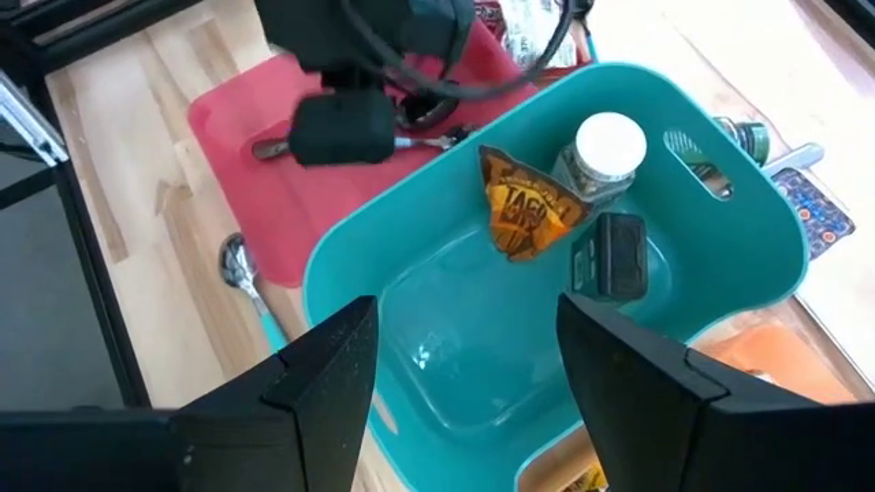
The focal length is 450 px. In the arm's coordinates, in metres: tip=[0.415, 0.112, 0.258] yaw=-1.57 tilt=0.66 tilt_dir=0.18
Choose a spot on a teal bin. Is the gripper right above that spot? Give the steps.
Teal bin: at (766, 234)
Spot straight below the gripper: (492, 358)
Gap right in the picture ≈ 0.172 m
Gap up in the picture ≈ 0.070 m
Picture right, in the arm's axes = (cos(yaw), sin(yaw)) = (cos(-1.57), sin(-1.57)) = (0.001, -1.000)
Picture up, in the arm's axes = (-sin(yaw), cos(yaw)) = (1.000, 0.001)
Move = gap right * picture right + gap up * picture up = 0.172 * (0.001, -1.000) + 0.070 * (1.000, 0.001) = (0.070, -0.172) m
Goal = tip + move = (0.415, 0.112) + (0.070, -0.172) = (0.485, -0.060) m
Distance to move = sqrt(0.070^2 + (-0.172)^2) = 0.186 m
Lined up (within 0.02 m)? 0.186 >= 0.02, so no
